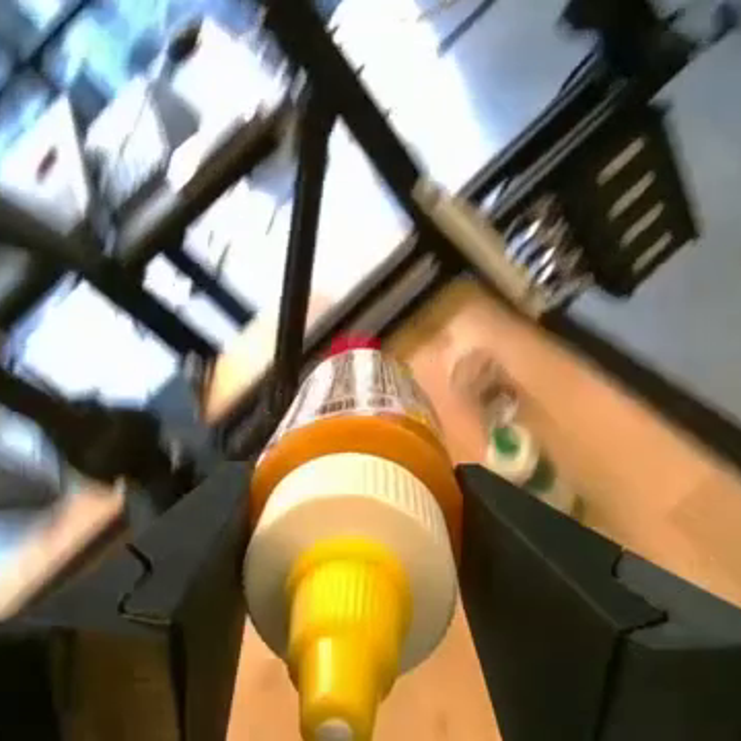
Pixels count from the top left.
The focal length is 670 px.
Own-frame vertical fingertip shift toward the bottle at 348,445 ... Up.
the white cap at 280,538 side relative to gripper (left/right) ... Left.
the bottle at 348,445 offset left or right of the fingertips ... 1 mm to the left.
